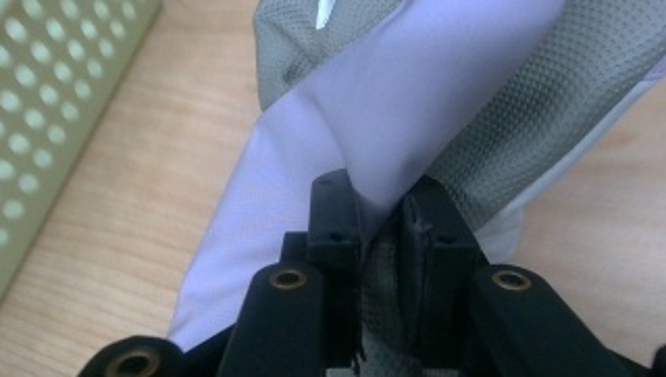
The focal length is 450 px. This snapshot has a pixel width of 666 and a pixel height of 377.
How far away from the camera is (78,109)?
250 millimetres

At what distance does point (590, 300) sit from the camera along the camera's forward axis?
0.17 metres

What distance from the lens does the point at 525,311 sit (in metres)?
0.06

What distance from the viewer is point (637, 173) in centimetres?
18.6

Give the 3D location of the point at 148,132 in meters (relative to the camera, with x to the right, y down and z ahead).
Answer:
(-0.105, -0.032, 0.257)

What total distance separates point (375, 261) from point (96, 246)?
0.18 meters

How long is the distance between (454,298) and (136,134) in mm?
231

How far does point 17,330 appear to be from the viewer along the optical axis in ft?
0.73

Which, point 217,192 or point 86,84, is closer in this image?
point 217,192

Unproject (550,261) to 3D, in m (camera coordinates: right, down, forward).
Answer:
(0.086, 0.029, 0.179)

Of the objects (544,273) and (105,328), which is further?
(105,328)

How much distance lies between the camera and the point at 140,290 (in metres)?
0.22

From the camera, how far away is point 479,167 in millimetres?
113

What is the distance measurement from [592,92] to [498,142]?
0.070ft

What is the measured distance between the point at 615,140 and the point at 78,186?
0.27 m

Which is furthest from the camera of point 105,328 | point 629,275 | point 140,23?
point 140,23

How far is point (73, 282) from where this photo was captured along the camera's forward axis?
0.23 m

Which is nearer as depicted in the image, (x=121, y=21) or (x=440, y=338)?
(x=440, y=338)

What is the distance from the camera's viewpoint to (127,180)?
246 millimetres

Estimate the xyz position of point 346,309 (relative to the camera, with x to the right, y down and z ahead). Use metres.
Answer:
(0.002, 0.021, 0.078)

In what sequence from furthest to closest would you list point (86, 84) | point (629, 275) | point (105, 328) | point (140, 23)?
point (140, 23), point (86, 84), point (105, 328), point (629, 275)
